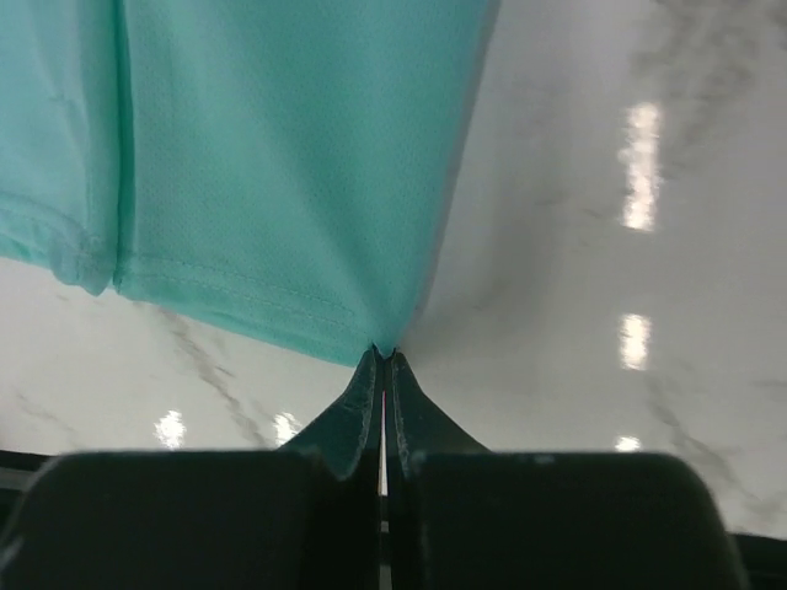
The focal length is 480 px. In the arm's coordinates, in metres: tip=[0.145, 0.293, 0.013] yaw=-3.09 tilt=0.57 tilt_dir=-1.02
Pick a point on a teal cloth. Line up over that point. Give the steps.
Teal cloth: at (234, 162)
Where the gripper would land: (386, 360)
Gap right in the image ≈ -0.044 m
Gap up in the image ≈ 0.060 m
Image right, in the arm's axes = (cos(yaw), sin(yaw)) = (cos(-3.09), sin(-3.09)) = (-0.999, -0.052)
Image up, in the arm's axes = (-sin(yaw), cos(yaw)) = (0.052, -0.999)
Move = gap right × image right + gap up × image up = -0.044 × (-0.999, -0.052) + 0.060 × (0.052, -0.999) = (0.047, -0.058) m
Goal = tip + move = (0.145, 0.293) + (0.047, -0.058) = (0.192, 0.235) m
Length of the move = √(0.047² + (-0.058)²) = 0.075 m
Lined up to begin with (within 0.02 m)? 0.075 ≥ 0.02, so no
